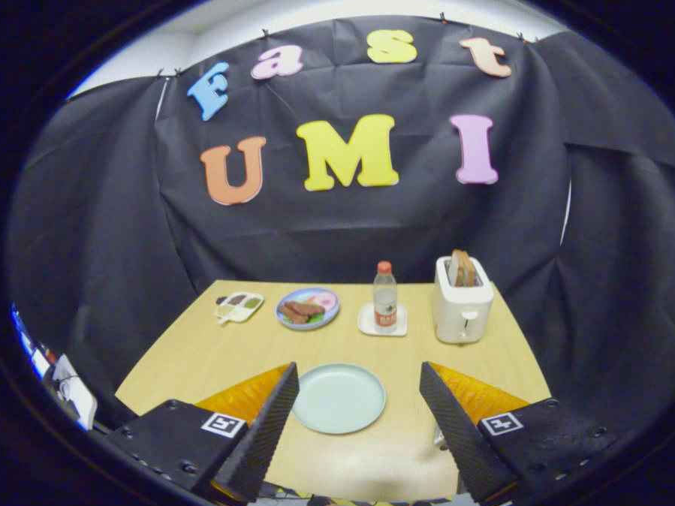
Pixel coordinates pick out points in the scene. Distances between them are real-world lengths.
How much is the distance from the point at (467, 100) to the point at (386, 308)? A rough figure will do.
It comes to 911mm.

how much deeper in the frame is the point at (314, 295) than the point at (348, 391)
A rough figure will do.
Something like 389mm.

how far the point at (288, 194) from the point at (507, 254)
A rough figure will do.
Somewhere around 948mm.

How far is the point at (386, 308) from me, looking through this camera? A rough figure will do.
About 588mm from the camera.

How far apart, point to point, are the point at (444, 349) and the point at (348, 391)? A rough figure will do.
Straight line: 271mm.

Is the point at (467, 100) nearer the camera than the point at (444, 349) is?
No.

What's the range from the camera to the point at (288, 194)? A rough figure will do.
Its depth is about 952mm.

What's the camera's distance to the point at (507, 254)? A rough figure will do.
It's 821mm away.

